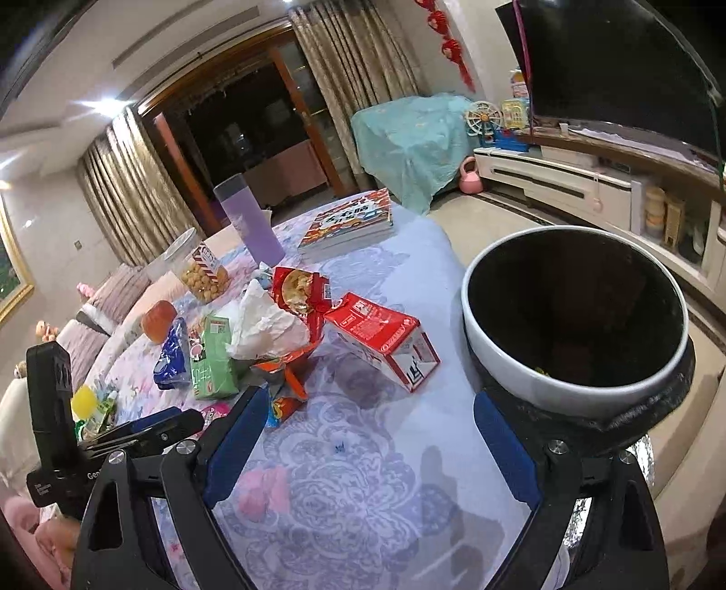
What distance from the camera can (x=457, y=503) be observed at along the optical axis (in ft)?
0.398

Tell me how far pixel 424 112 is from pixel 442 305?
206.1 centimetres

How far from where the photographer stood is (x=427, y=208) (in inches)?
68.90

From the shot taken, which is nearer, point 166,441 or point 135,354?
point 166,441

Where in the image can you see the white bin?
(495,345)

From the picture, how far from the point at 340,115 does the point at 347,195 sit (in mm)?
858

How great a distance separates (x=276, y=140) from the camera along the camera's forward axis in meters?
3.001

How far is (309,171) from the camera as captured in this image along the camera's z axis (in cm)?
341.3

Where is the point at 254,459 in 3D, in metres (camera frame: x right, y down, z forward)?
(-0.095, 0.123, 0.195)

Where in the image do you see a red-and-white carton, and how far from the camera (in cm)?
(386, 336), 17.5 cm

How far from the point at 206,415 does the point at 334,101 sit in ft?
8.801

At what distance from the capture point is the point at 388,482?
0.487 feet

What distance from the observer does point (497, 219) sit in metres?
1.384

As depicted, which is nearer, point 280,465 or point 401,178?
point 280,465

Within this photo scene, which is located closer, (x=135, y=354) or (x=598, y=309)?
(x=598, y=309)

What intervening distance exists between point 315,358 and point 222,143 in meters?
3.866

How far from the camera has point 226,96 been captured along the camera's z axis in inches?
92.39

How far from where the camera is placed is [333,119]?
213.2 cm

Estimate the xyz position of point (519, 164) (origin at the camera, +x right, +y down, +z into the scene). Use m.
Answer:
(0.812, -0.791, 1.198)
